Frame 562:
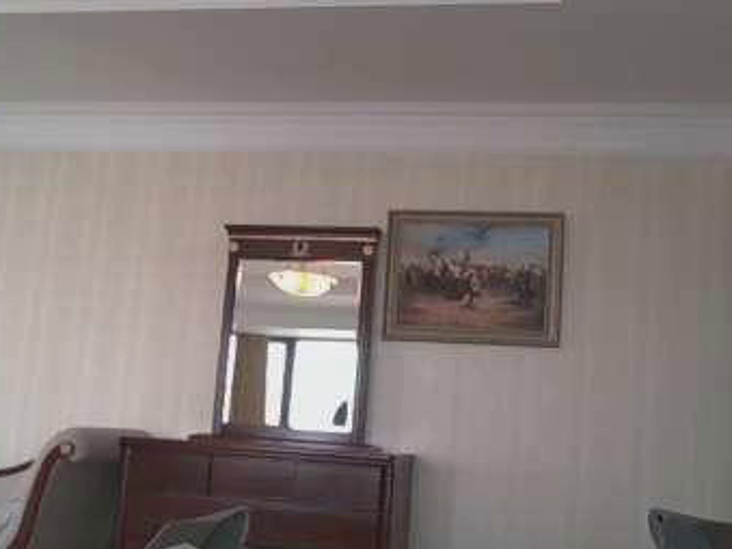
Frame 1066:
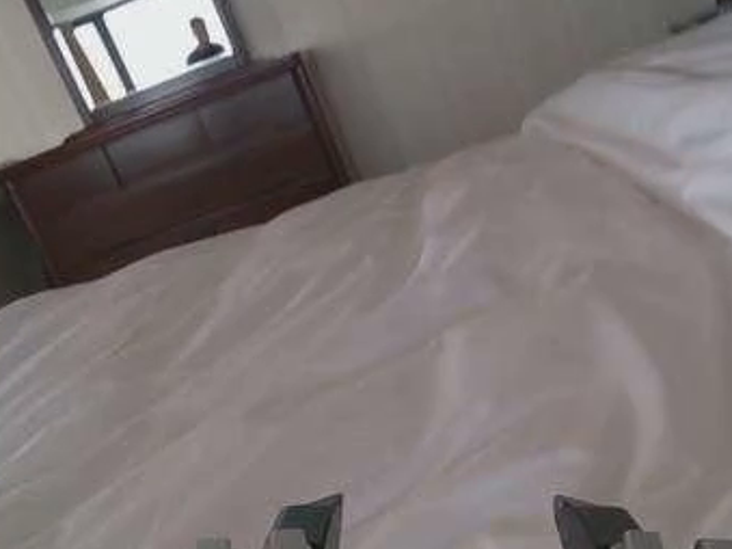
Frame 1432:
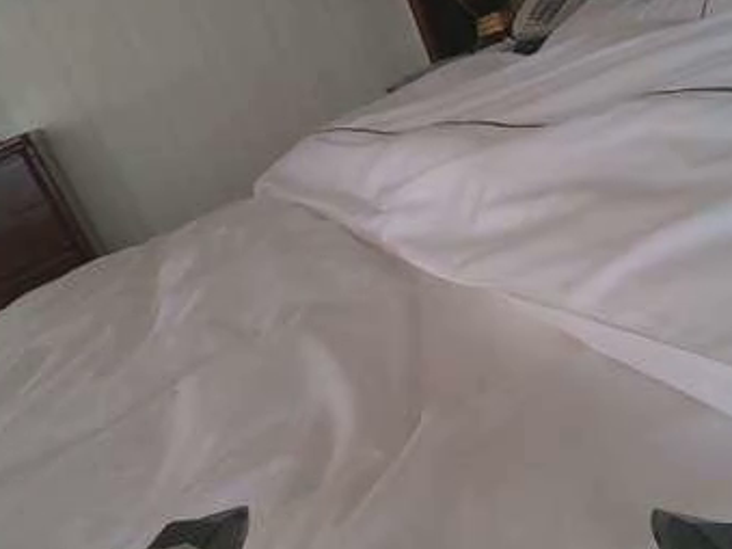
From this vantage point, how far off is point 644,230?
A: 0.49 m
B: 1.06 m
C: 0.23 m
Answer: A: 0.49 m
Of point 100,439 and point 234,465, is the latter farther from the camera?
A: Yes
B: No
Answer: B: No
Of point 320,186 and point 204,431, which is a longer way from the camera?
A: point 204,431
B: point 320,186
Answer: B: point 320,186
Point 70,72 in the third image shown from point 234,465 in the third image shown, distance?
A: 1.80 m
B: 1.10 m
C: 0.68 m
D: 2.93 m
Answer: D: 2.93 m
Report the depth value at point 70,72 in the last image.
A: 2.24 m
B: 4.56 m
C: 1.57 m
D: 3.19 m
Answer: D: 3.19 m
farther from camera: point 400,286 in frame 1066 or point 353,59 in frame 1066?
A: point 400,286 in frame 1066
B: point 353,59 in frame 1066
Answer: B: point 353,59 in frame 1066
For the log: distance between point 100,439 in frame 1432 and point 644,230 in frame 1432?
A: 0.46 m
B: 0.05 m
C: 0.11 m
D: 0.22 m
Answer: A: 0.46 m
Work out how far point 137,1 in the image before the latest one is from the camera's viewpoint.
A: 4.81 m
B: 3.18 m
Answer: B: 3.18 m
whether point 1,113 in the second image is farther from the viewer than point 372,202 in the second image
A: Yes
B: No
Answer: A: Yes
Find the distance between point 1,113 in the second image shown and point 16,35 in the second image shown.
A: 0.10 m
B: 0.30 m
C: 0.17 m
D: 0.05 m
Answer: B: 0.30 m
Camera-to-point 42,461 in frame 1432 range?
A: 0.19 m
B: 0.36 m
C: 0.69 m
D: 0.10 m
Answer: C: 0.69 m
